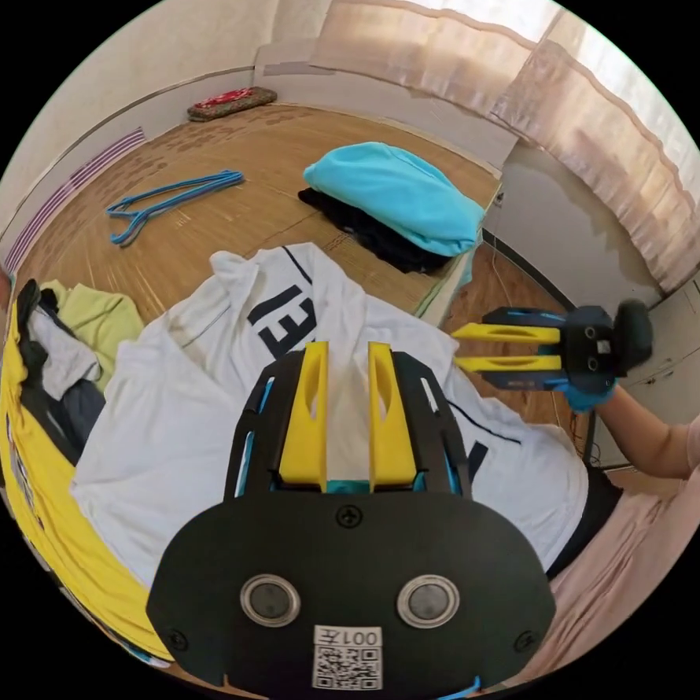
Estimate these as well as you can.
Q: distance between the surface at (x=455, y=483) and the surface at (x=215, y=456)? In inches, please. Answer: 8.5 inches
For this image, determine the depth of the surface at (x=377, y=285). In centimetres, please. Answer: 31.8 centimetres
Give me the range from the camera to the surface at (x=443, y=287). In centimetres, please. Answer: 34.6 centimetres
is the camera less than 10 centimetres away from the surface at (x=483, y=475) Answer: Nope
